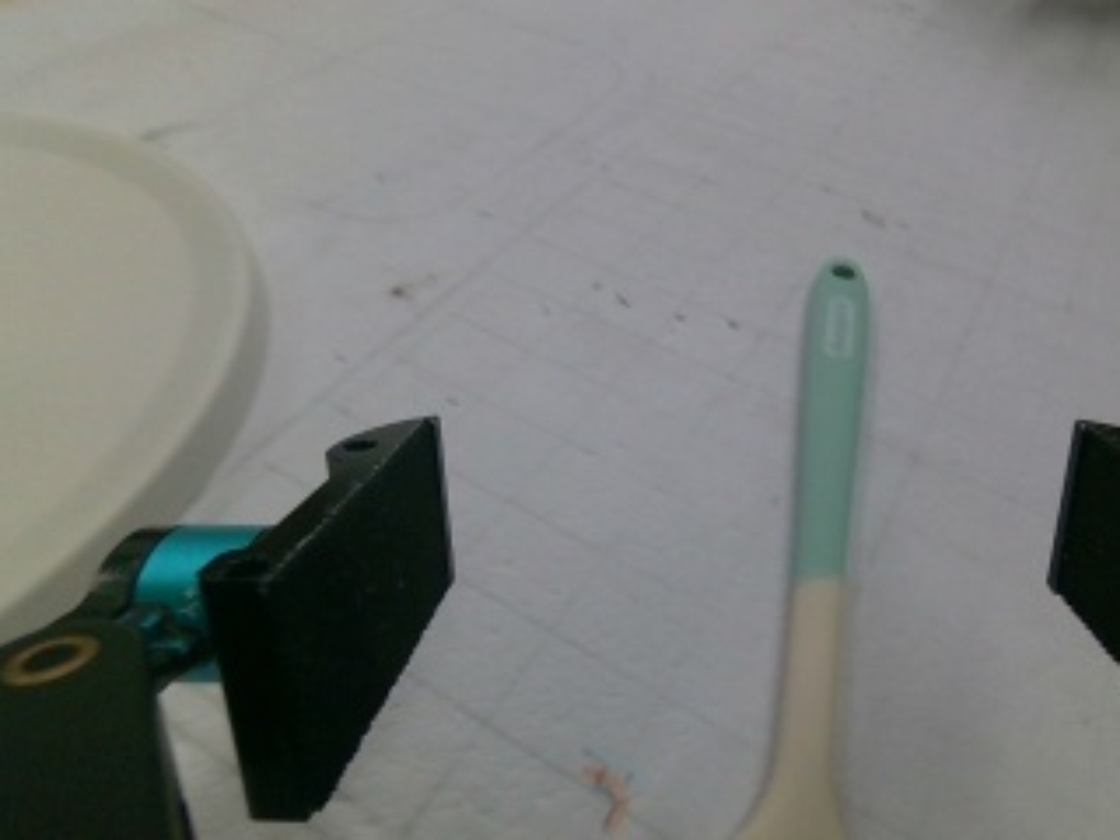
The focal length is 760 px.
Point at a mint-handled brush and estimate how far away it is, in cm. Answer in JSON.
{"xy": [827, 397], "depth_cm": 18.1}
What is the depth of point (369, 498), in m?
0.075
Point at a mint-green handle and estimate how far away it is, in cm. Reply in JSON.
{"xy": [838, 320], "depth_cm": 20.1}
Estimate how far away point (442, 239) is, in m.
0.218
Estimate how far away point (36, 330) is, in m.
0.165
